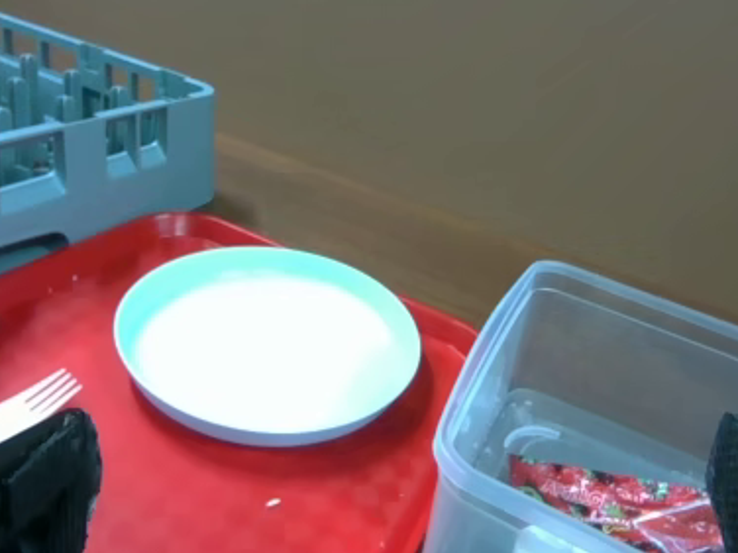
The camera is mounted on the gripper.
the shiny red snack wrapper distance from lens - 31.9 centimeters
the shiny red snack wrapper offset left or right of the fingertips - Right: 12.4 centimeters
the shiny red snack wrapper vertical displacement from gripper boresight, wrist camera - Down: 20.2 centimeters
